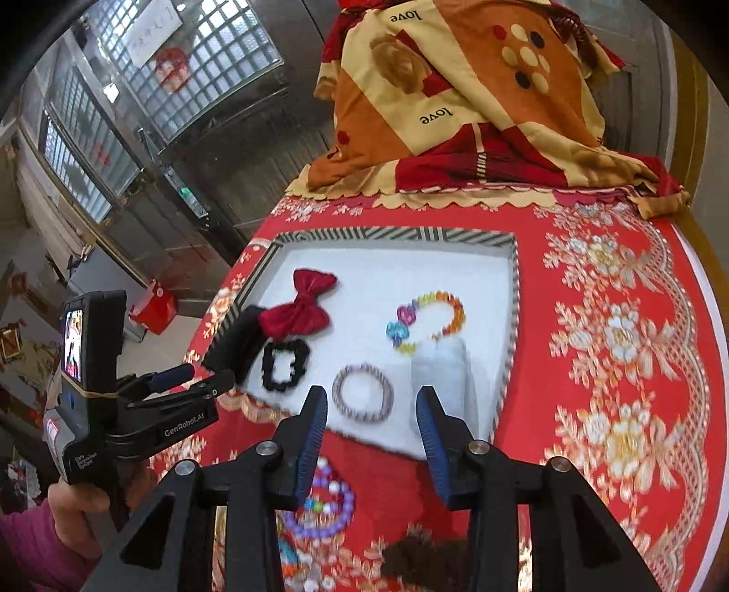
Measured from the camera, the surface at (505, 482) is 6cm away.
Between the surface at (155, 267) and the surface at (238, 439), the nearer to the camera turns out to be the surface at (238, 439).
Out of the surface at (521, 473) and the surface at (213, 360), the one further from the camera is the surface at (213, 360).
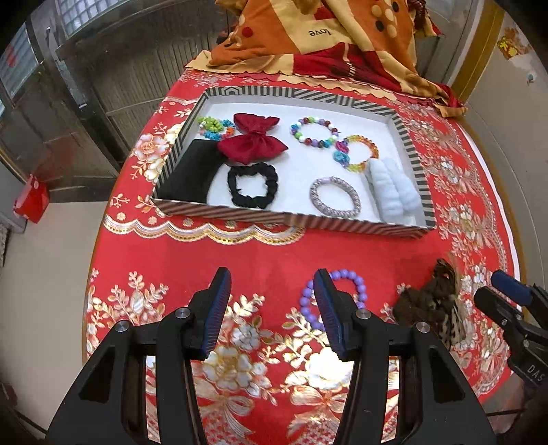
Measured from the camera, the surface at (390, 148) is 29cm away.
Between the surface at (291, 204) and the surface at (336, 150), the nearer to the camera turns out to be the surface at (291, 204).
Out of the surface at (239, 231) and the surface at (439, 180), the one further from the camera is the surface at (439, 180).
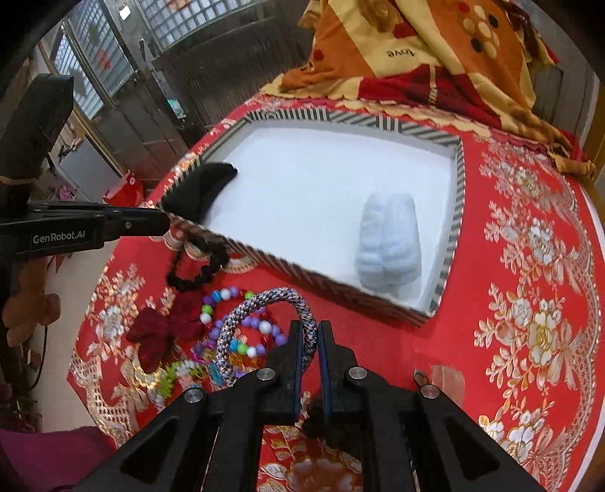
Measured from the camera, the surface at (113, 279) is 26cm away.
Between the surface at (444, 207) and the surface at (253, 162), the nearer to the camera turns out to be the surface at (444, 207).
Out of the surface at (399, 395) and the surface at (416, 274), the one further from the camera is the surface at (416, 274).
